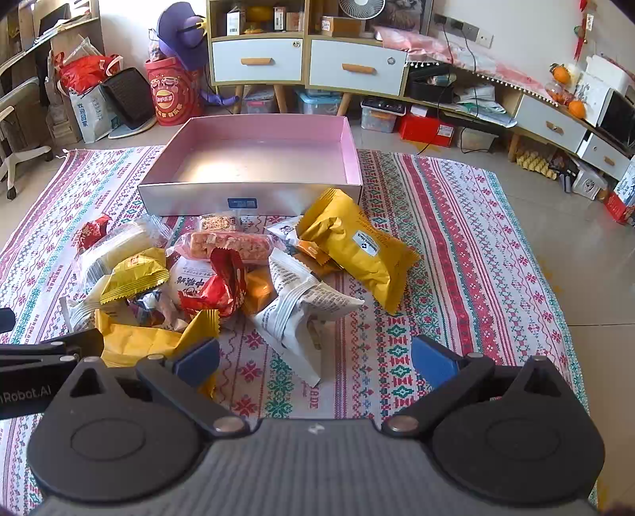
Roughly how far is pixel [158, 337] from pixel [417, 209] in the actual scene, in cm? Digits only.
31.7
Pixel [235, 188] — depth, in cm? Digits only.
29.2
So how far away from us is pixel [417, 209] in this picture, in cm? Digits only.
35.1
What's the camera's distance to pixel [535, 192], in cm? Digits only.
105.6
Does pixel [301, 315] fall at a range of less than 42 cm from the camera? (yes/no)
Yes.
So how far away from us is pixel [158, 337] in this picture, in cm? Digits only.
18.0
